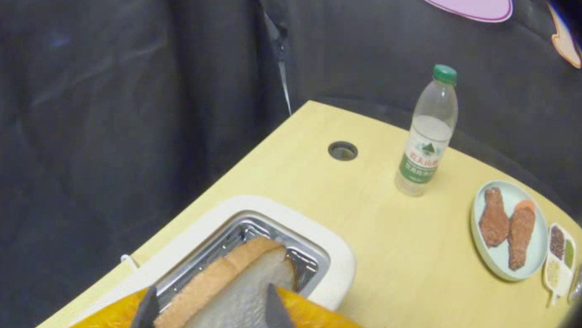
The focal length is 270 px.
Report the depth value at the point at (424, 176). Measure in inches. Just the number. 15.3
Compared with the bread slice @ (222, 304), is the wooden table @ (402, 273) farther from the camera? Yes.
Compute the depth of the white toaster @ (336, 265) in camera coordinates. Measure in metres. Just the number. 0.162
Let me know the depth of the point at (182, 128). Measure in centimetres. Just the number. 54.1
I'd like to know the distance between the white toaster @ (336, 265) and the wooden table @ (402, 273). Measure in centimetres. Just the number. 21.5
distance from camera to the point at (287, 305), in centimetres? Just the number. 11.2
